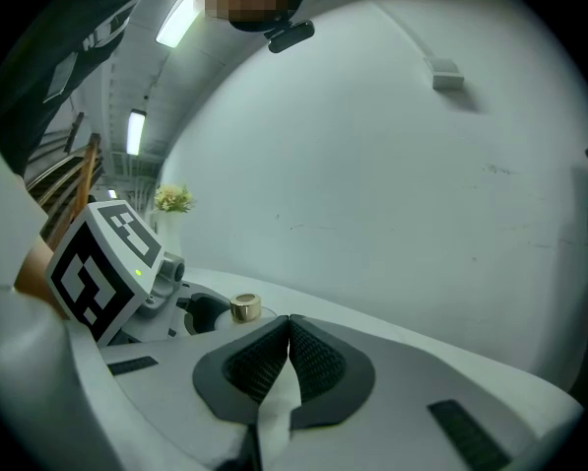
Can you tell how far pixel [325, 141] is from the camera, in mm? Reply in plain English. About 337 mm from the camera.
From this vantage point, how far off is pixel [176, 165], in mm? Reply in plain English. The camera is 1143 mm from pixel [176, 165].
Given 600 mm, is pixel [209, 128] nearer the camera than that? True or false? False
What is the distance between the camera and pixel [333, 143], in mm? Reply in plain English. Pixel [333, 143] sits about 327 mm away.
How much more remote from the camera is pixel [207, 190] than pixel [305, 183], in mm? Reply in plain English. Pixel [207, 190] sits 339 mm further back.
